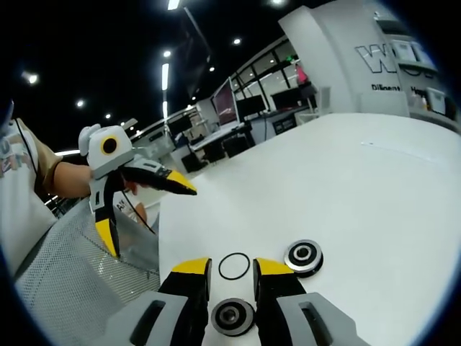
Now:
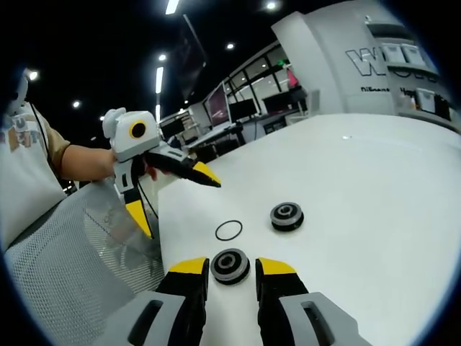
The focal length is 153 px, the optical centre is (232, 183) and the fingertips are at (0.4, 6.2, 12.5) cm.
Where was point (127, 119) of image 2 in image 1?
[98, 135]
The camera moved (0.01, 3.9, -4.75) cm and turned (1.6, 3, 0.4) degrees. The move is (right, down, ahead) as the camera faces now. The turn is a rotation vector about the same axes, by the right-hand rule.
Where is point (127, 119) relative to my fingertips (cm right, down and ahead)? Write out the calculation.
Match in image 1: (98, 135)
Lens distortion: too large to triangulate
Depth: about 15.7 cm
Right of the camera: about -14.2 cm
Down from the camera: about -8.7 cm
From the fingertips = (right, down, depth) - fingertips = (-14.2, -8.7, 15.7) - (0.4, 6.2, 12.5) = (-14.6, -14.9, 3.2) cm
Between the fingers? no
